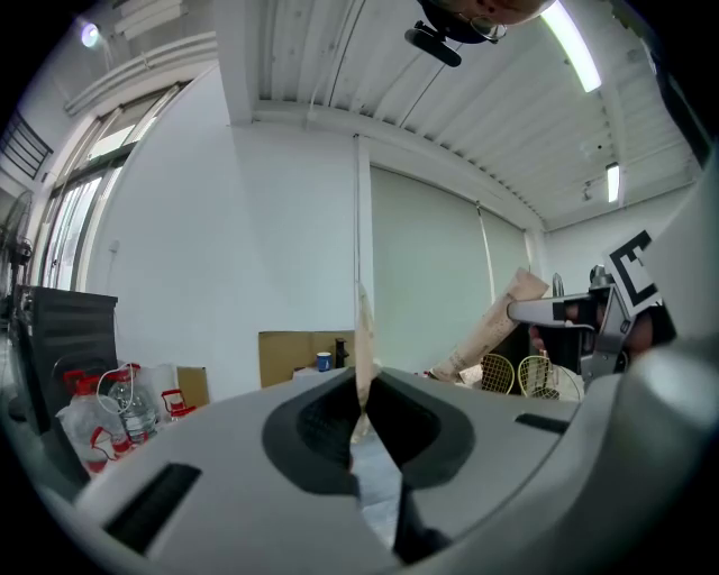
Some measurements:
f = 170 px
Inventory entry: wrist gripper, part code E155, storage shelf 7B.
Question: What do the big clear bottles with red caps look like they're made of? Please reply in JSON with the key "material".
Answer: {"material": "plastic"}

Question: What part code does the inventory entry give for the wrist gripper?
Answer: Part code E155

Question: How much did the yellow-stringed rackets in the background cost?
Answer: I can't tell from the photo what the rackets cost.

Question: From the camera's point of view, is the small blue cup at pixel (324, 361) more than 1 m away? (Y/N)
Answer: N.

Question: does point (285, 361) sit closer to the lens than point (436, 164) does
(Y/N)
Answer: Y.

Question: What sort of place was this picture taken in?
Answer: It's an indoor room with plain white walls, a high ribbed ceiling and bright strip lights.

